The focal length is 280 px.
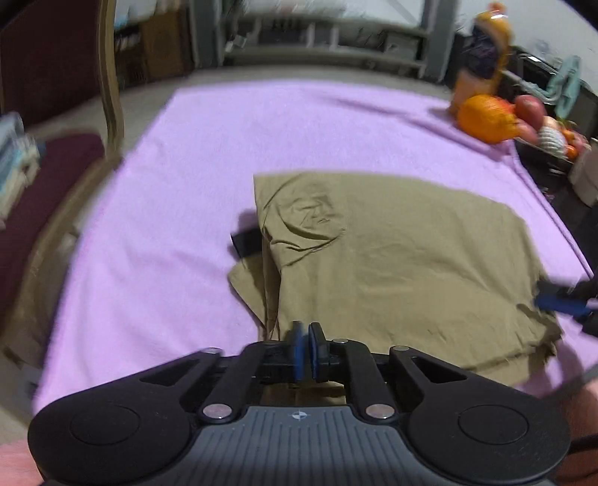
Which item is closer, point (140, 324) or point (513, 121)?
point (140, 324)

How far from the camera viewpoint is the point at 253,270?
198 mm

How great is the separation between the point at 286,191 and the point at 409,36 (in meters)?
2.45

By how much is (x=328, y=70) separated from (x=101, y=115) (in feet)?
5.65

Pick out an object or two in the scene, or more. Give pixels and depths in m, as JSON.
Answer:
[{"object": "lilac cloth", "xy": [179, 180], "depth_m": 0.276}]

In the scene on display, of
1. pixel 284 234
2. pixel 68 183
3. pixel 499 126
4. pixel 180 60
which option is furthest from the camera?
pixel 180 60

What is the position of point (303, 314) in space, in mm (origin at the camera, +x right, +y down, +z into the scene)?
(3, 29, 150)

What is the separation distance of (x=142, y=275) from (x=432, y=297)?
218 mm

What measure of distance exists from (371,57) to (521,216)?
7.057 feet

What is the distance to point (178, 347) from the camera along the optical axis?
0.554 feet

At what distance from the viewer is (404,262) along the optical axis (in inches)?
6.82

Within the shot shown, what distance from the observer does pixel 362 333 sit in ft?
0.49

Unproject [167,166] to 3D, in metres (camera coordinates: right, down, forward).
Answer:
(-0.158, -0.113, 0.291)

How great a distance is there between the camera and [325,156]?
31.0cm

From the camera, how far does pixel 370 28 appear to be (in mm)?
1638

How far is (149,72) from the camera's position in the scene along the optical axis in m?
1.55

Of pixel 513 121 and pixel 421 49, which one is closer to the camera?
pixel 513 121

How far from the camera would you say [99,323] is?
0.558ft
